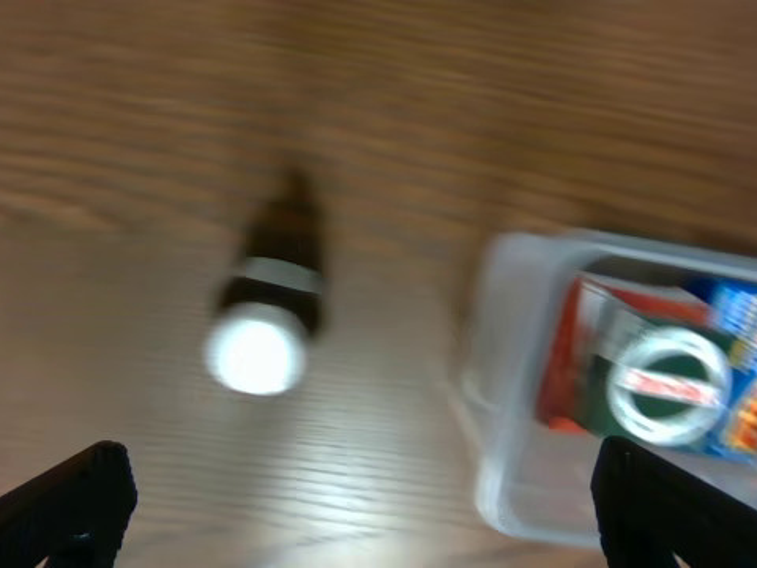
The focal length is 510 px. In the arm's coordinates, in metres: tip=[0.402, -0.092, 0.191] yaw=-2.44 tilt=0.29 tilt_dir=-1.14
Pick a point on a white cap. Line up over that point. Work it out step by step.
White cap: at (254, 352)
Going straight down, the gripper lands at: (320, 282)
Gap right in the picture ≈ -0.026 m
Gap up in the picture ≈ -0.006 m
Picture right, in the arm's axes = (cos(yaw), sin(yaw)) = (cos(-2.44), sin(-2.44)) = (-0.764, -0.645)
Picture up, in the arm's axes = (-sin(yaw), cos(yaw)) = (0.645, -0.764)
Move = gap right × picture right + gap up × picture up = -0.026 × (-0.764, -0.645) + (-0.006) × (0.645, -0.764) = (0.016, 0.021) m
New position = tip + move = (0.402, -0.092) + (0.016, 0.021) = (0.418, -0.071) m
Distance to move = √(0.016² + 0.021²) = 0.026 m
Lined up to begin with (within 0.02 m)? 0.026 ≥ 0.02, so no
